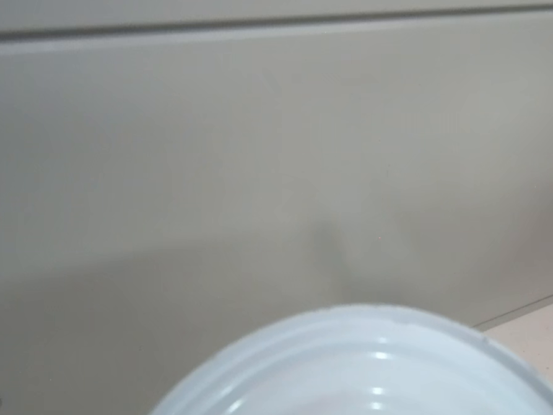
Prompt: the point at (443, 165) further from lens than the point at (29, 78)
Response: yep

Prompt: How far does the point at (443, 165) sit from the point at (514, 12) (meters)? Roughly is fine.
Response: 0.07

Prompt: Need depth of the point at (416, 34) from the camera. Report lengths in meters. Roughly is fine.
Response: 0.14

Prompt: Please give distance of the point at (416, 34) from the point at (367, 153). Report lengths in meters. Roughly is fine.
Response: 0.05

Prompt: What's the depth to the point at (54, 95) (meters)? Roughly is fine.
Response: 0.13

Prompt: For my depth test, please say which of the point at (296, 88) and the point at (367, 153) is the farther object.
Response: point at (367, 153)

